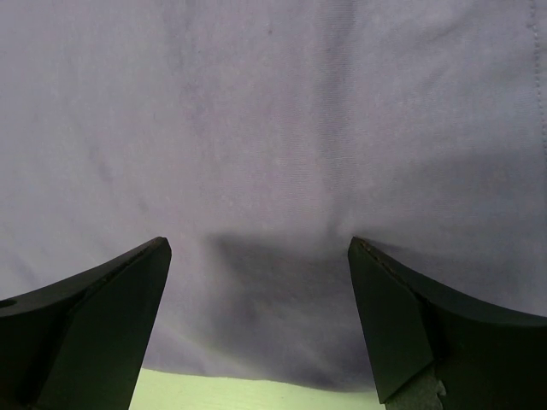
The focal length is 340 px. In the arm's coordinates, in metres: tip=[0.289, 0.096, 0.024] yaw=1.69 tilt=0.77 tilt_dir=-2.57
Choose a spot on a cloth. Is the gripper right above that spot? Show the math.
Cloth: pixel (255, 132)
Where the gripper would land: (271, 239)
Error right in the picture ≈ -0.007 m
Error up in the picture ≈ 0.050 m
Picture right, in the arm's axes = (cos(yaw), sin(yaw)) = (cos(1.69), sin(1.69)) = (-0.119, 0.993)
Picture up, in the arm's axes = (-sin(yaw), cos(yaw)) = (-0.993, -0.119)
Move = error right × picture right + error up × picture up = -0.007 × (-0.119, 0.993) + 0.050 × (-0.993, -0.119) = (-0.049, -0.013) m
New position = tip + move = (0.289, 0.096) + (-0.049, -0.013) = (0.240, 0.083) m
Length of the move = √((-0.049)² + (-0.013)²) = 0.051 m
Lined up (within 0.02 m)? 0.051 ≥ 0.02, so no
